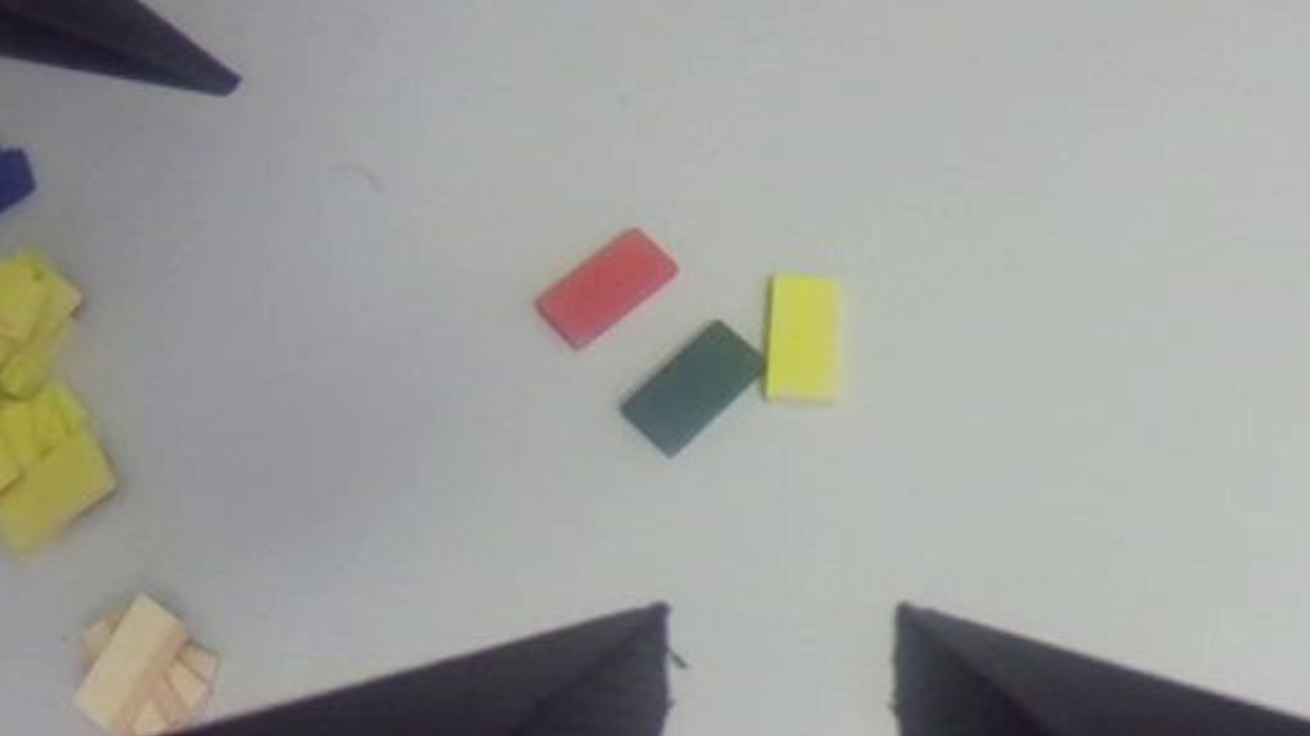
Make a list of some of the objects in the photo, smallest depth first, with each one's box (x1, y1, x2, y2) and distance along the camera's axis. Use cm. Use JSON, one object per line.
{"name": "yellow block", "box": [74, 595, 187, 736], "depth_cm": 28.8}
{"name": "dark green block", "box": [623, 321, 764, 456], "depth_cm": 35.6}
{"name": "yellow block", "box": [764, 274, 838, 403], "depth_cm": 36.6}
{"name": "red block", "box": [536, 228, 677, 349], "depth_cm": 37.2}

